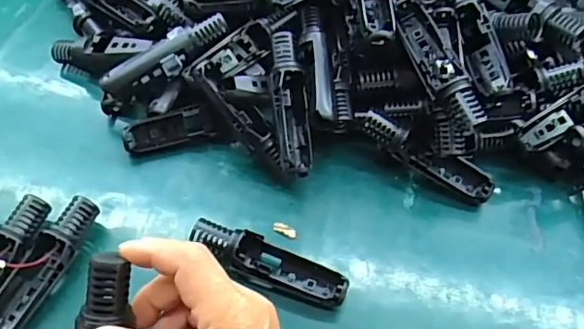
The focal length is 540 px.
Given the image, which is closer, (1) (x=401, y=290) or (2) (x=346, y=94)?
(1) (x=401, y=290)

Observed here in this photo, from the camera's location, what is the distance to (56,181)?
18.22 inches

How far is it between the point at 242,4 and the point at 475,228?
289 mm

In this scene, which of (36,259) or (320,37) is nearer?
(36,259)

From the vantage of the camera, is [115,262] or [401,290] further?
[401,290]

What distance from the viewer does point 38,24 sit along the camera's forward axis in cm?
58.2

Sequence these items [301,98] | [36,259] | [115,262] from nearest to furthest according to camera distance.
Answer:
[115,262]
[36,259]
[301,98]

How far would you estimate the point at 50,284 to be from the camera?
0.393m

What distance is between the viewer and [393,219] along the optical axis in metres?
0.451

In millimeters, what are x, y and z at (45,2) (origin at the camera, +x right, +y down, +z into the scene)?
(-272, -179, 598)

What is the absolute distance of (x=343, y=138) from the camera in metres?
0.508

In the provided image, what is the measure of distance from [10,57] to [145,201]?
23.8 centimetres

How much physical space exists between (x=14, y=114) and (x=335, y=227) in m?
0.321

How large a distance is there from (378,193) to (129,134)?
223 millimetres

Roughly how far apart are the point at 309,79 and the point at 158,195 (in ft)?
0.528

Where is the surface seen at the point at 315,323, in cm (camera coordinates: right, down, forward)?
(1.7, 11.6, 39.5)

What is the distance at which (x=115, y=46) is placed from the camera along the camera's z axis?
50.7 centimetres

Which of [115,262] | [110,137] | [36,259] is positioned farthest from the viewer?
[110,137]

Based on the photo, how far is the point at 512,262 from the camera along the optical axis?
0.431 metres

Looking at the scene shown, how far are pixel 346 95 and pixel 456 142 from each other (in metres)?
0.100

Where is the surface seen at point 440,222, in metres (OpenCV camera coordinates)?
(0.123, 0.048, 0.449)

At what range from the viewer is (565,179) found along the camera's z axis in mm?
471

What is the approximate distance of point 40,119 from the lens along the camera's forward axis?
20.01 inches
